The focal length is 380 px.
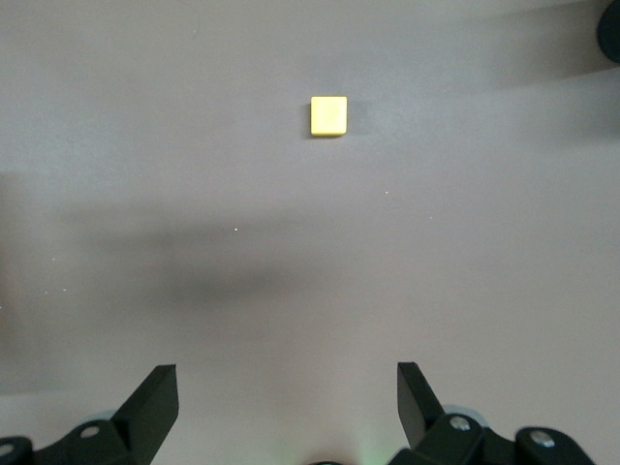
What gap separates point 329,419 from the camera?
0.663 meters

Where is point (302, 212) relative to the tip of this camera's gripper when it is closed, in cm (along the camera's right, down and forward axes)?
(-0.4, -9.4, 43.0)

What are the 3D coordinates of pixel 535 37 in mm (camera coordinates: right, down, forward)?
(322, -284, 536)

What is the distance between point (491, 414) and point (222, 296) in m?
0.513

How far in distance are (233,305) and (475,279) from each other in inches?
15.71

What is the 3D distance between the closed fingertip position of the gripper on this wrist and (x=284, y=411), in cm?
56.1

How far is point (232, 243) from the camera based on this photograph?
0.606 meters

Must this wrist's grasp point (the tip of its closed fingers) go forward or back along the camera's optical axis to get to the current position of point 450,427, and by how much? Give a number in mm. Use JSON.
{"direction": "back", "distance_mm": 61}

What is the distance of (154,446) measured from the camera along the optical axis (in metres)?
0.127

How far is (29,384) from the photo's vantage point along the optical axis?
0.665m

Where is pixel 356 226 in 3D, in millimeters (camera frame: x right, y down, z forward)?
(71, -12, 596)

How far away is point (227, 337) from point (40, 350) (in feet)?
1.095

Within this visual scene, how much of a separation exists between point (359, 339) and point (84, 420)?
1.715 feet

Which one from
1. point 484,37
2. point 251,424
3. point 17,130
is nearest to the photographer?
point 484,37

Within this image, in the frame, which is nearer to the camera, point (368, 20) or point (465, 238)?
point (368, 20)

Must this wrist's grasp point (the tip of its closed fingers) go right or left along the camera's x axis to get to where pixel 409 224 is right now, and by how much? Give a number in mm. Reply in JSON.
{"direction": "right", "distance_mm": 164}

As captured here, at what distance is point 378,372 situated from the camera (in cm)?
64.4

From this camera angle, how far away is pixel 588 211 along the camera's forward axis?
1.910 ft

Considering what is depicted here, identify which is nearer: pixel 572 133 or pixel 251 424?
pixel 572 133

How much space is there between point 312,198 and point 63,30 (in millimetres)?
444

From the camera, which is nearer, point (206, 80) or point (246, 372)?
point (206, 80)

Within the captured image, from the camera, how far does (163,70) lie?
21.93 inches

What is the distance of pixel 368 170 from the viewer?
0.579 m

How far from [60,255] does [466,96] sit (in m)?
0.693

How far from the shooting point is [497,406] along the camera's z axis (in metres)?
0.651

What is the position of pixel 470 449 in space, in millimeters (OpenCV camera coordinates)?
(40, 55, 94)

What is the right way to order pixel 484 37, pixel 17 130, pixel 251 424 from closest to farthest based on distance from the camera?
pixel 484 37, pixel 17 130, pixel 251 424
